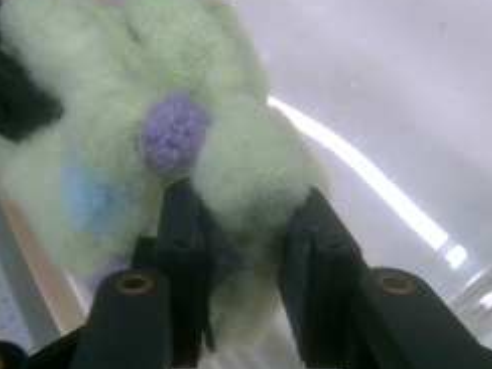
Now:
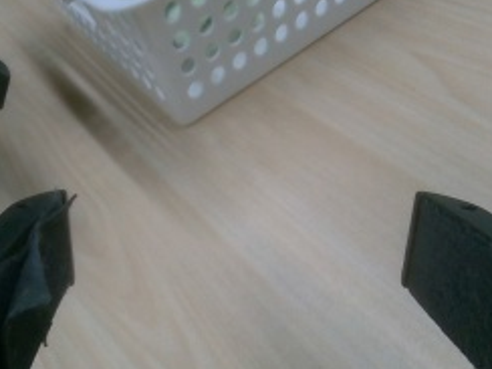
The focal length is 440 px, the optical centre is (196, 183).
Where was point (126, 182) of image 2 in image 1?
out of view
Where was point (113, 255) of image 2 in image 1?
out of view
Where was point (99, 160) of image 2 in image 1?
out of view
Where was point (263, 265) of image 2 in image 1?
out of view
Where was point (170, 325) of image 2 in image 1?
out of view
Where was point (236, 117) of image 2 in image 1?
out of view
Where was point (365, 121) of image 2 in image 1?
out of view
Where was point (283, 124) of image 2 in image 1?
out of view
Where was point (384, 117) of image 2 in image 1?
out of view
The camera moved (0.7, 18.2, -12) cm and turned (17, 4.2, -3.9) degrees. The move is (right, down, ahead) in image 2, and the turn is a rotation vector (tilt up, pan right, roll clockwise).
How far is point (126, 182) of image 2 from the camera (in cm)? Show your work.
Match in image 1: out of view, so can't triangulate
Depth by eye ~ 23.8 cm
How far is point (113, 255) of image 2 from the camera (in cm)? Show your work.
Match in image 1: out of view, so can't triangulate
Depth by eye ~ 21.1 cm
